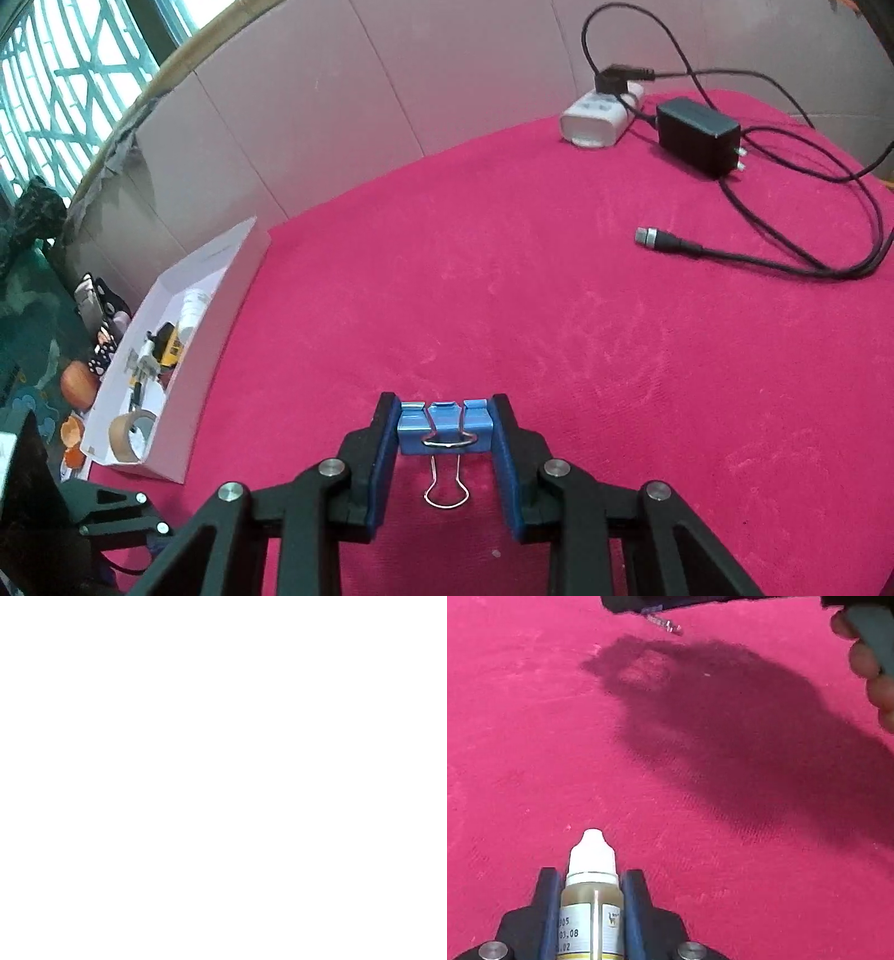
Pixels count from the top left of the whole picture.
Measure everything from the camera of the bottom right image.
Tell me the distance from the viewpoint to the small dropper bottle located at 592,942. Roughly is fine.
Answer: approx. 91 millimeters
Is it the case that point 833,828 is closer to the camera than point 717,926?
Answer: no
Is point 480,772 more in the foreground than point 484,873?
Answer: no
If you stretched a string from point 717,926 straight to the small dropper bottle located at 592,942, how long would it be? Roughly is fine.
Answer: approx. 57 millimeters
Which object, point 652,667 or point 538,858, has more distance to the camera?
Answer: point 652,667
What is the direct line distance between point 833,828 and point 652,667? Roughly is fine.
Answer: approx. 131 millimeters
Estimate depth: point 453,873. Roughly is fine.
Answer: approx. 119 millimeters
